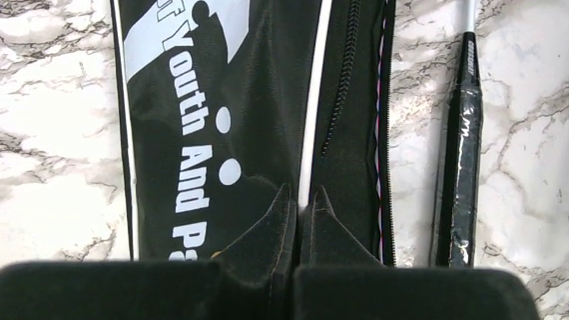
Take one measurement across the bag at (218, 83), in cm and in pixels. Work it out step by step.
Physical span ≈ 17.8 cm
Edges: (118, 83), (388, 83)
Apparent span = 388 − 118 = 270 px
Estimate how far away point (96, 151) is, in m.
0.24
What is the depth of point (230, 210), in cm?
17.2
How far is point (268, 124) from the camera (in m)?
0.16
